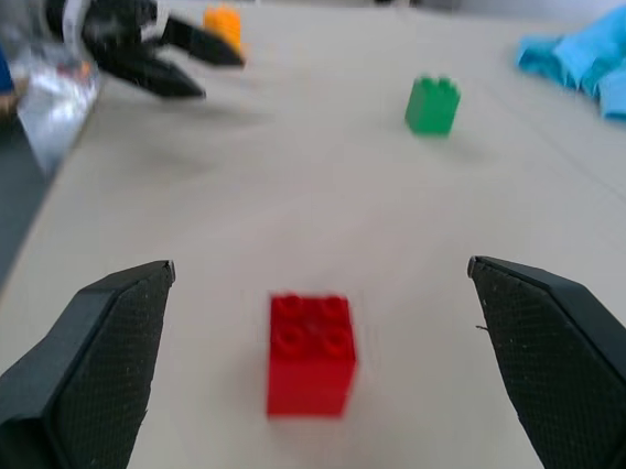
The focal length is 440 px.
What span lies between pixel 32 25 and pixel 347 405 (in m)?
0.36

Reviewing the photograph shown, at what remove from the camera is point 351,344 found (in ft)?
0.52

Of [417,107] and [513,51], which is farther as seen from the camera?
[513,51]

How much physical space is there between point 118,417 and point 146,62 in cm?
29.7

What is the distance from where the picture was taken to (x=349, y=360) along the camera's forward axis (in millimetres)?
151

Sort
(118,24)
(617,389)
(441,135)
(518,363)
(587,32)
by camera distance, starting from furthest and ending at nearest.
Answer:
(587,32) → (441,135) → (118,24) → (518,363) → (617,389)

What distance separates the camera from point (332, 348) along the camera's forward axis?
0.15 m

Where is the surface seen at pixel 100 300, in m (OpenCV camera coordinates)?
(-0.036, 0.011, 0.072)

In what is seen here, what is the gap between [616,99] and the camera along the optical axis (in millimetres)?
455

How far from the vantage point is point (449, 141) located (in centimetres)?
37.2

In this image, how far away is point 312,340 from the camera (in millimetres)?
157

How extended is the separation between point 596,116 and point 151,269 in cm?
51.4

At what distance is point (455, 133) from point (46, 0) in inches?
13.25

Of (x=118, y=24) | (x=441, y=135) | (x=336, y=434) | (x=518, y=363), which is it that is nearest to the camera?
(x=518, y=363)

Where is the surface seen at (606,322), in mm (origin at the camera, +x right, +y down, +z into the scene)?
(47, 14, 69)

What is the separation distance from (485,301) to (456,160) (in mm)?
271

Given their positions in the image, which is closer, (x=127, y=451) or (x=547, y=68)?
(x=127, y=451)

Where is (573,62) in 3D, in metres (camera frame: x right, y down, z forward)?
(0.304, -0.201, 0.507)

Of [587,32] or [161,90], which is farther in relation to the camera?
[587,32]

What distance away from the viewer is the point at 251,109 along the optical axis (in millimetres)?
374

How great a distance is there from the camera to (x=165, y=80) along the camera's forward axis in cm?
31.1

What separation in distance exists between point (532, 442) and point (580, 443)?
0.52 inches

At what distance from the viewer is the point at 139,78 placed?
0.31 meters
